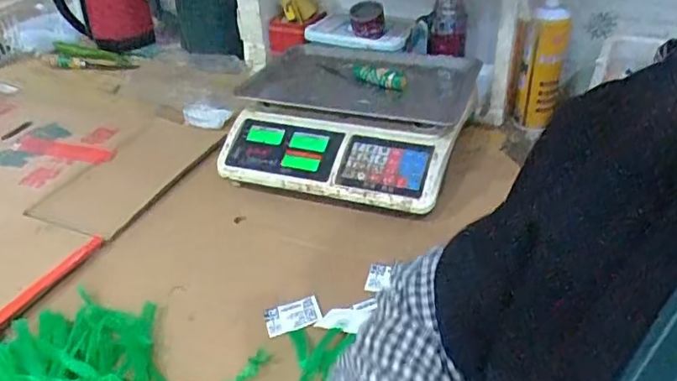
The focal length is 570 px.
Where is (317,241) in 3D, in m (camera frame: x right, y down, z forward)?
(-0.029, 0.068, 0.762)

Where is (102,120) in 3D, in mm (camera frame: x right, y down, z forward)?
(-471, -140, 1133)

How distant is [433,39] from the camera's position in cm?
102.6

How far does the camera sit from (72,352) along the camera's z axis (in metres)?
0.565

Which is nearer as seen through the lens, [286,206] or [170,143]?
[286,206]

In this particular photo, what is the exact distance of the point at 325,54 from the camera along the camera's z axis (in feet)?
3.304

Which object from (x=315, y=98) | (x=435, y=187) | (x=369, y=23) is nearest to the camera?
(x=435, y=187)

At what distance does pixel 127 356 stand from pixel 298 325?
0.579ft

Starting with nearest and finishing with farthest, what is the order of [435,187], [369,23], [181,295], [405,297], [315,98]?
[405,297] → [181,295] → [435,187] → [315,98] → [369,23]

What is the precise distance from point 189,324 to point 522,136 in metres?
0.648

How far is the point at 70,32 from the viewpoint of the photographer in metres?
1.231

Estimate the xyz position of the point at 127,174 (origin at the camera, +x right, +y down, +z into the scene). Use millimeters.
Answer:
(-364, -28, 980)

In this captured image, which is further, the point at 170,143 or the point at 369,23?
the point at 369,23

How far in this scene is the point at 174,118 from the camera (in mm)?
1025

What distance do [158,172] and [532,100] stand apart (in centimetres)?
66.2

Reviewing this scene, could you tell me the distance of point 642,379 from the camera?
0.188 m

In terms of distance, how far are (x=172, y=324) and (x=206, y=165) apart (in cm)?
30.3

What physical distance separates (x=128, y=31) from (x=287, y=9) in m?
0.328

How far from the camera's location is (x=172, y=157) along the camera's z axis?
0.987m

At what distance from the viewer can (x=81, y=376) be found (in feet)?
1.696

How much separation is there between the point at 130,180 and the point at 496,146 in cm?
63.1

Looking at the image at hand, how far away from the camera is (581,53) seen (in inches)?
39.62

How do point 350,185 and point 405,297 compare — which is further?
point 350,185
